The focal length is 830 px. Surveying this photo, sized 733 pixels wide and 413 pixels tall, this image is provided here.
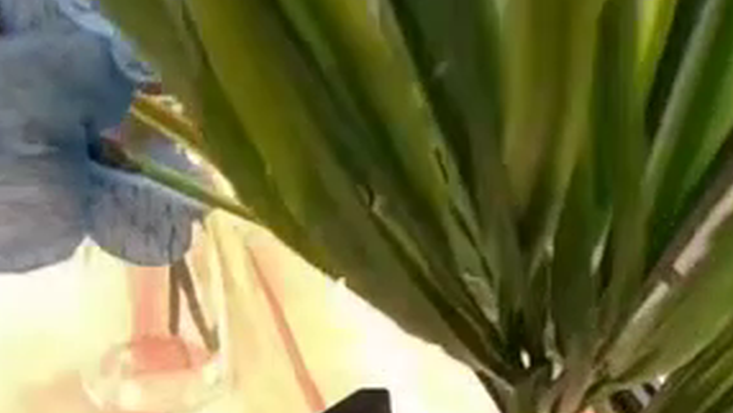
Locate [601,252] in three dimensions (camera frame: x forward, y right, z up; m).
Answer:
(0.088, 0.026, -0.005)

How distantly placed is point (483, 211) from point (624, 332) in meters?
0.023

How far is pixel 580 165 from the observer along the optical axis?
82 mm

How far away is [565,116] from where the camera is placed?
0.079 meters

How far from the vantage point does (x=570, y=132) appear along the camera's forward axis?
0.080 m

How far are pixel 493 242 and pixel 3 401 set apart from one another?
327 mm

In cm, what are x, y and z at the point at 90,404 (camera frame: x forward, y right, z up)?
(36.6, -11.2, -8.3)

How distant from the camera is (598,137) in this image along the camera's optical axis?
80 millimetres

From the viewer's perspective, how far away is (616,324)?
9.1 centimetres

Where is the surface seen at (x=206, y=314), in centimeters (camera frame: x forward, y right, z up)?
(41.6, -7.4, -5.2)

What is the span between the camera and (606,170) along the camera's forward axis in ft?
0.271

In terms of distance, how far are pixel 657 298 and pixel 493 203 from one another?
23 mm

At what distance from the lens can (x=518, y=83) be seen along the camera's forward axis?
7.7cm

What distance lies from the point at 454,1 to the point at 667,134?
0.026 m

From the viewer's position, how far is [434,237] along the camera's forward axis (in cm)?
8.6

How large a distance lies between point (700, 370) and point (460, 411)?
0.291 meters

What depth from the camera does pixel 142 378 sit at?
373 mm
